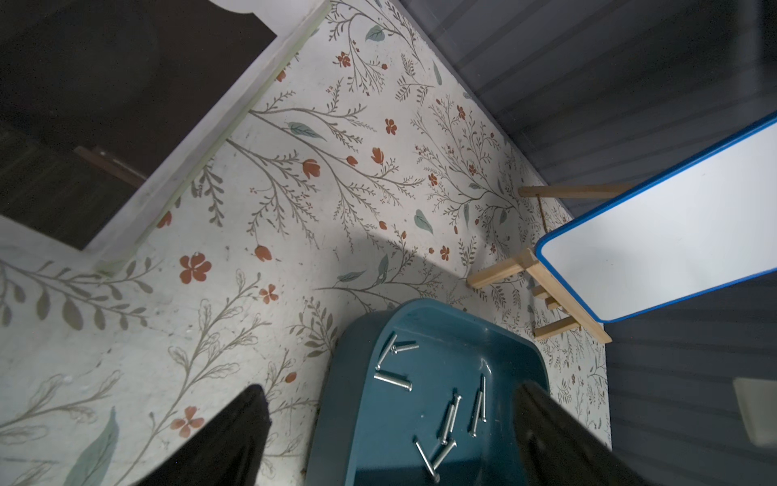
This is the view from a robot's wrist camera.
Looking through the gripper camera, what's the vertical distance between the gripper's aim line and the thin screw at (430, 470)? No need to be exact. Tell me briefly.

That's 19 centimetres down, gripper frame.

can u tell if the thin screw at (430, 470) is left or right of gripper
Tell me briefly.

Confirmed: right.

